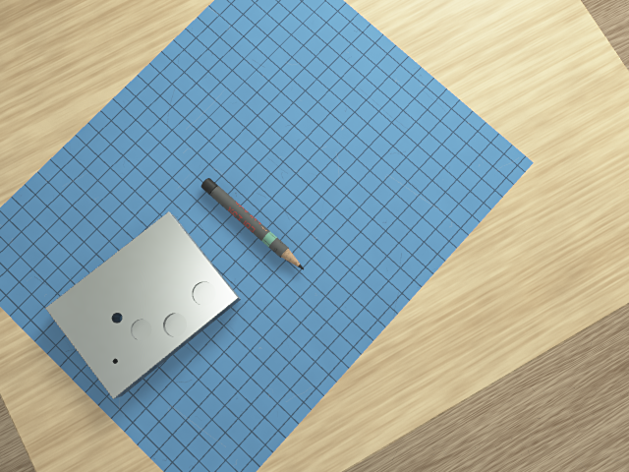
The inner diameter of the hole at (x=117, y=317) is 0.01 m.
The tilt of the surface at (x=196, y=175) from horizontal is 0 deg.
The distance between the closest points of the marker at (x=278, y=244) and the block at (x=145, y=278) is 0.04 m.
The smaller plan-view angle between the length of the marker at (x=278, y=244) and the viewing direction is 49 deg.
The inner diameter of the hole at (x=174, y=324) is 0.02 m.
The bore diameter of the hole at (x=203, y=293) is 0.02 m.
